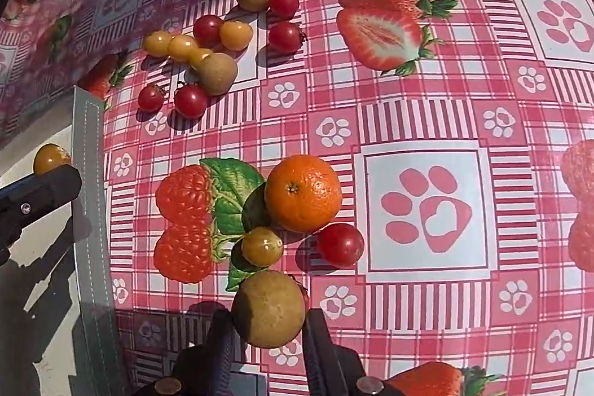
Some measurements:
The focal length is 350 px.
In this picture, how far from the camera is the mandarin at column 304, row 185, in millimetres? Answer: The mandarin at column 304, row 185 sits about 160 millimetres away.
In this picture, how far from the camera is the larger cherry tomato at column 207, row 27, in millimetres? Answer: The larger cherry tomato at column 207, row 27 sits about 210 millimetres away.
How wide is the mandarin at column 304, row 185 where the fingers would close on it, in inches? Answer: Around 1.5 inches across.
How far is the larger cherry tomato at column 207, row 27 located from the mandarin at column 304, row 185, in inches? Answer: 5.7 inches or so.
